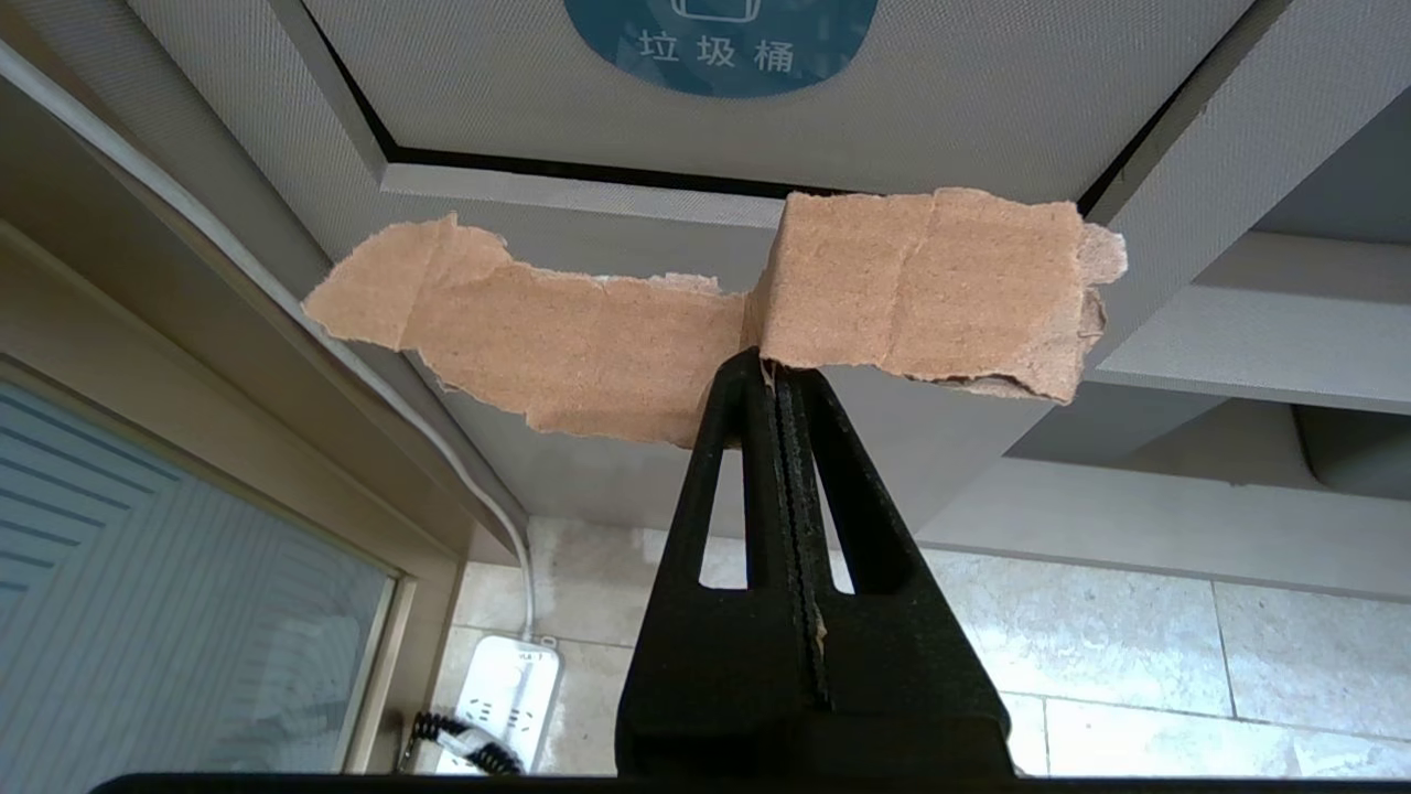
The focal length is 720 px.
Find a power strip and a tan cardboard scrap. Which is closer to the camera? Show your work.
Power strip: pixel (512, 679), depth: about 72.8 cm
Tan cardboard scrap: pixel (928, 288), depth: about 10.0 cm
Depths: 10.0 < 72.8
Closer to the camera: tan cardboard scrap
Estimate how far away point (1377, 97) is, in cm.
20.4
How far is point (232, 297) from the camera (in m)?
0.291
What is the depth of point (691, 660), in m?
0.074
